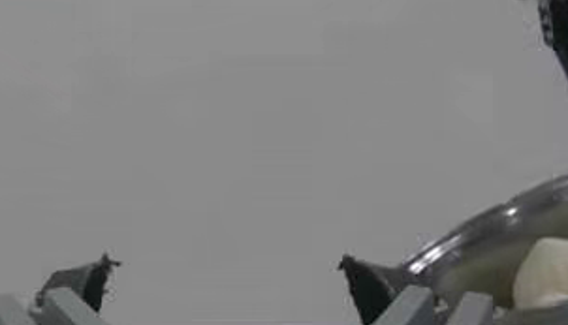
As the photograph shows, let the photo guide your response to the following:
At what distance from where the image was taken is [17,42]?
24.84 inches

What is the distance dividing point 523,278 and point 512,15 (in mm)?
420

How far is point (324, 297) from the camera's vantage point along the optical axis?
26.98 inches

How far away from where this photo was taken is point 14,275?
24.22 inches

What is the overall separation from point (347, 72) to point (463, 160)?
0.544 feet

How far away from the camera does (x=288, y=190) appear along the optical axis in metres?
0.688

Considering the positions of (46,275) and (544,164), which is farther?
(544,164)

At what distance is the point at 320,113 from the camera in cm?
70.5

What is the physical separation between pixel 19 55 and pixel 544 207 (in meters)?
0.521

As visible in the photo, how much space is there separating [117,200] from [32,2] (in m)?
0.235

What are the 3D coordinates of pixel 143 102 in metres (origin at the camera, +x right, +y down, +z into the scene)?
(-0.154, -0.066, 0.660)

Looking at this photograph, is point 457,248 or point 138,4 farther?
point 138,4

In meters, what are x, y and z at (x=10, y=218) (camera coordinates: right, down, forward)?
(-0.287, 0.060, 0.618)

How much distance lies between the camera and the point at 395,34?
2.419 feet

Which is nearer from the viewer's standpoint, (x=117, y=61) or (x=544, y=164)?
(x=117, y=61)

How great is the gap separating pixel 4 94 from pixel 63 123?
0.069 meters

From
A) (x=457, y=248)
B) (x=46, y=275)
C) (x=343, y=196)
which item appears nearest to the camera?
(x=457, y=248)

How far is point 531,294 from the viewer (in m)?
0.452

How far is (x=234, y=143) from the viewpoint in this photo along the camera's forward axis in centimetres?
68.0

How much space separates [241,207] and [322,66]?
7.27 inches

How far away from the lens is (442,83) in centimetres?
74.4

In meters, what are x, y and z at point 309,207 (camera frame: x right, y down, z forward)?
(0.025, 0.048, 0.692)

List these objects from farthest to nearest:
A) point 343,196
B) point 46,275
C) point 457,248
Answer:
1. point 343,196
2. point 46,275
3. point 457,248
